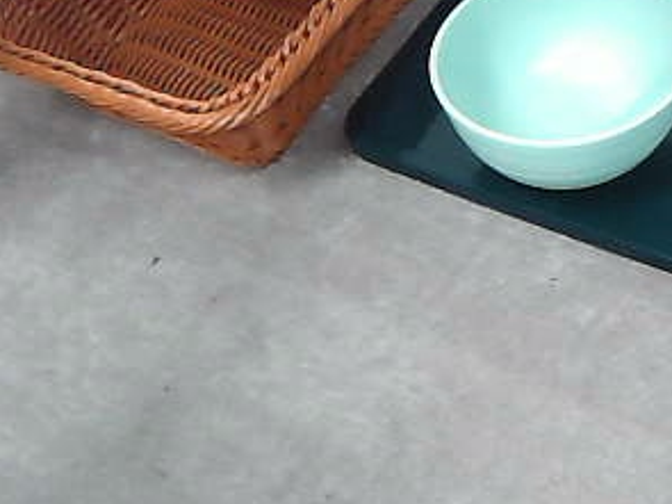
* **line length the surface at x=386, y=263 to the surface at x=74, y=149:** 20.0 centimeters
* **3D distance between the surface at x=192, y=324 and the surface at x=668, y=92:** 23.9 centimeters
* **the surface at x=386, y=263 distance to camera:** 48.8 centimeters
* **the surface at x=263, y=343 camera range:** 47.6 centimeters
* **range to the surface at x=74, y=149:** 59.3 centimeters
